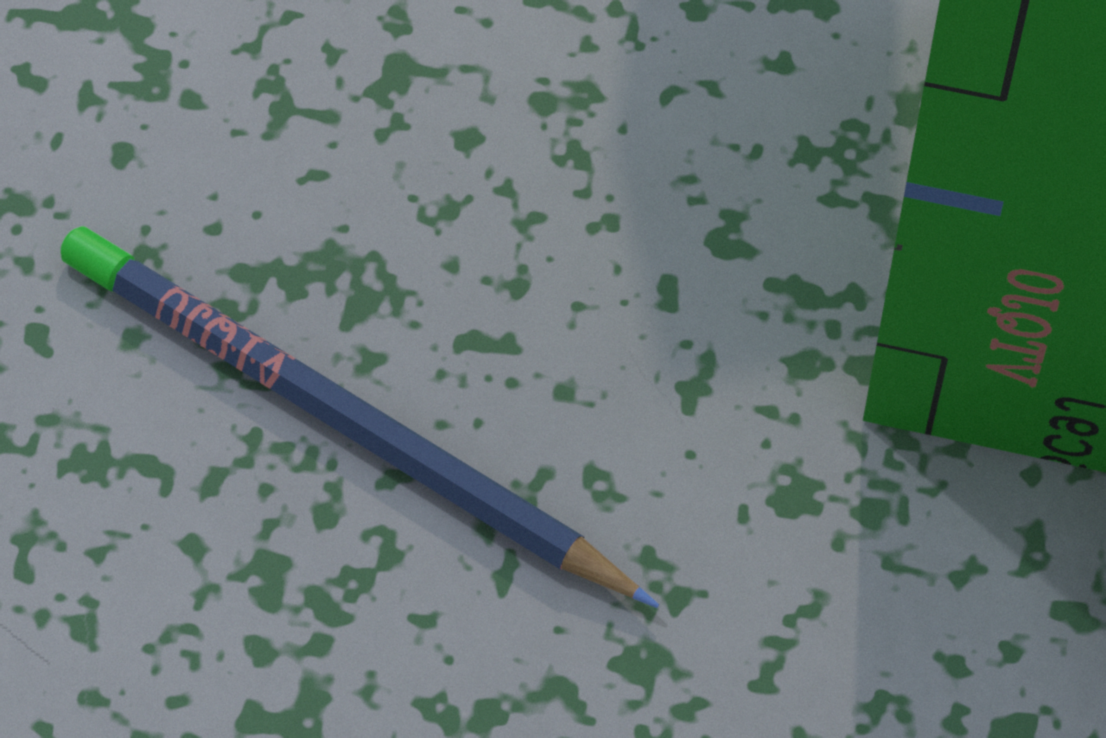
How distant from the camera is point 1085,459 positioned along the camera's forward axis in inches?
20.69

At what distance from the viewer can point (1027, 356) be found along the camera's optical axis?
0.501 meters

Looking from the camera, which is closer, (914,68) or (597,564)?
(597,564)

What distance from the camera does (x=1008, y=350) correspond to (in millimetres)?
501

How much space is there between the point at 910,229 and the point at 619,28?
0.399 ft

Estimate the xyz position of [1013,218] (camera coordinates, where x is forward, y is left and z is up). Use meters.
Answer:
(0.467, -0.074, 0.024)

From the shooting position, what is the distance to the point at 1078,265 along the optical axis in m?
0.474

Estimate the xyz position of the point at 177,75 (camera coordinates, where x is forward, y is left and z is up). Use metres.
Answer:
(0.574, 0.074, 0.058)

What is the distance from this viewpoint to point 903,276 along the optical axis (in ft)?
1.606

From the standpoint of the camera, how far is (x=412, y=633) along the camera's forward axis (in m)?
0.513

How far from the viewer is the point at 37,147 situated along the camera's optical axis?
566mm

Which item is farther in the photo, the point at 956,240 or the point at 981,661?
the point at 981,661

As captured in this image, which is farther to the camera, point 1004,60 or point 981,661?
point 981,661

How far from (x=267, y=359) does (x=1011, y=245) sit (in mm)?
142

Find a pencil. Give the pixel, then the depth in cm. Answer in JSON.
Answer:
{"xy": [344, 411], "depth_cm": 52.7}

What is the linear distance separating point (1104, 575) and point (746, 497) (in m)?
0.066

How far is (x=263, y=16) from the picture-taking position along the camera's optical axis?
582mm
